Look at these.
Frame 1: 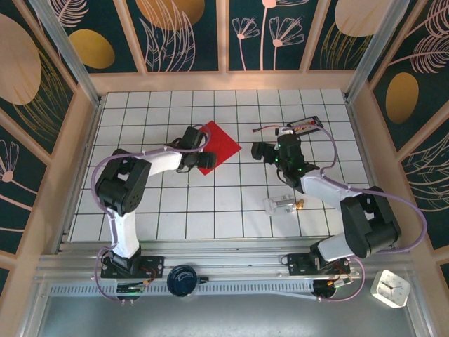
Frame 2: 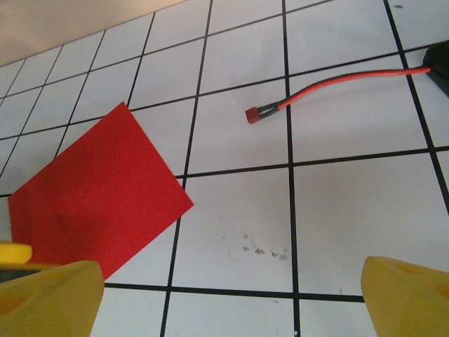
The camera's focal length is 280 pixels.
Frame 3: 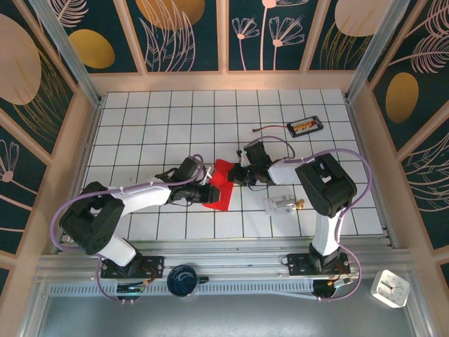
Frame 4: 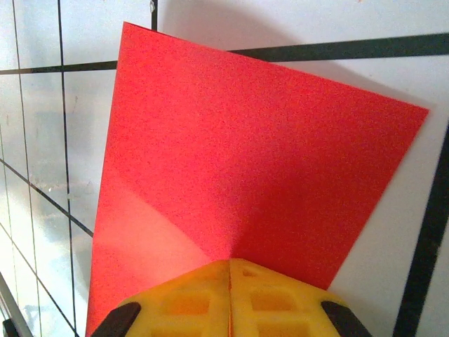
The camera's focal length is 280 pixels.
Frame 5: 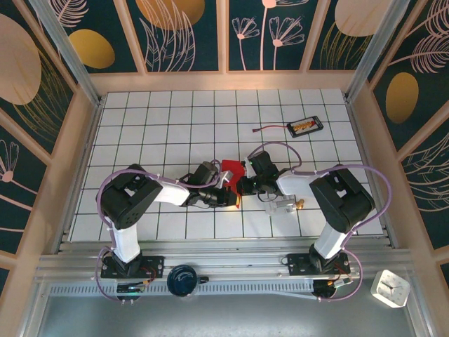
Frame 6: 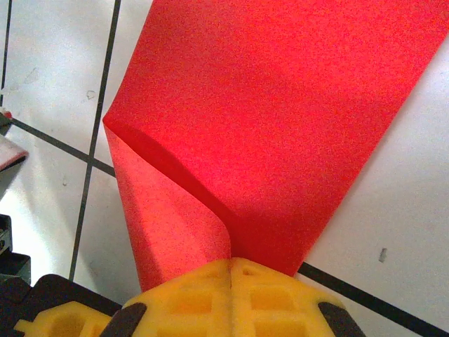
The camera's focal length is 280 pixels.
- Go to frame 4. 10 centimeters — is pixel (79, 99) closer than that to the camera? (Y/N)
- N
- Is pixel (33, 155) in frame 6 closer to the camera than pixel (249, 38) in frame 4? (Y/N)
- N
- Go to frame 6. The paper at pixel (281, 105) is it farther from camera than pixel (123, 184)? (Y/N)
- N
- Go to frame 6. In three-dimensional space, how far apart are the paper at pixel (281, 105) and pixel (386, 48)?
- 3.0 centimeters
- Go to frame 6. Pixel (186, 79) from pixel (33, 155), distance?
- 11.7 centimeters
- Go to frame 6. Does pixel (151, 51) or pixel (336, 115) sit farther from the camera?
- Pixel (151, 51)
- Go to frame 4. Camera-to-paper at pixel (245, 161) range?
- 7.8 centimeters
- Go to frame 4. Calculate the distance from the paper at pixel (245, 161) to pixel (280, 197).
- 1.4 centimeters
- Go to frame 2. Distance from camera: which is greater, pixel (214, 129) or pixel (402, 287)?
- Pixel (214, 129)
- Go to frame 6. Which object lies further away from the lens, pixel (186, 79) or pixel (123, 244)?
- Pixel (123, 244)
